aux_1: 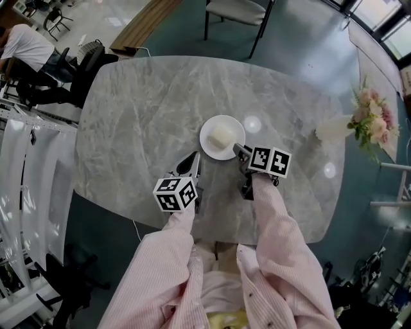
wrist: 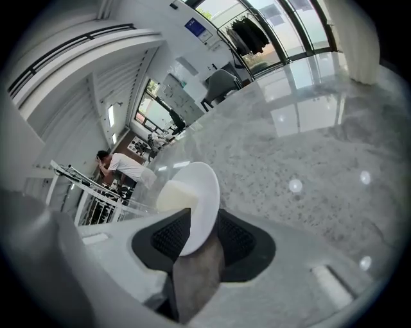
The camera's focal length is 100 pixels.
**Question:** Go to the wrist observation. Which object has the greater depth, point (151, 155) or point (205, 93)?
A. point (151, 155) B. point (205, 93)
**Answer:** A

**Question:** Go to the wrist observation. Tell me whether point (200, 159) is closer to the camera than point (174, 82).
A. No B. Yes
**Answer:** B

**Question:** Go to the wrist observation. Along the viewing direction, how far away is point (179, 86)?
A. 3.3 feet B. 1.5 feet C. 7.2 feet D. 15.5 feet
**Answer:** C

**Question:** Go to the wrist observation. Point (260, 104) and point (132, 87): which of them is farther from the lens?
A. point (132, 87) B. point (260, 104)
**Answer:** A

